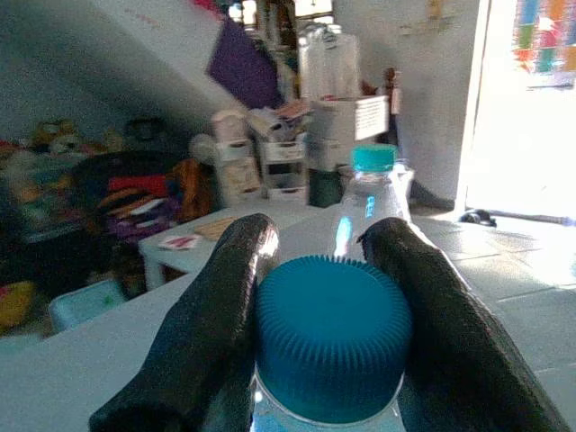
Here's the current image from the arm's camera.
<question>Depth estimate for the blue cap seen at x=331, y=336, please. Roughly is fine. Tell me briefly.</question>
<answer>It's about 62 mm away.</answer>
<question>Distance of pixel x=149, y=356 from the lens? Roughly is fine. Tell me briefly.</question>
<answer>Roughly 60 mm from the viewpoint.</answer>
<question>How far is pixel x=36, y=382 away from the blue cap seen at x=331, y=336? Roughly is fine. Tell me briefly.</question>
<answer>Close to 403 mm.</answer>
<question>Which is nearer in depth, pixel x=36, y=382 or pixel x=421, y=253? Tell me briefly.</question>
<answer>Pixel x=421, y=253, I think.</answer>
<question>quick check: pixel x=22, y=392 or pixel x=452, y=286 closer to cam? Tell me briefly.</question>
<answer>Should be pixel x=452, y=286.</answer>
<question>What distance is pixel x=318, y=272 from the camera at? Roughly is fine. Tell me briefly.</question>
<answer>I'd estimate 75 mm.</answer>
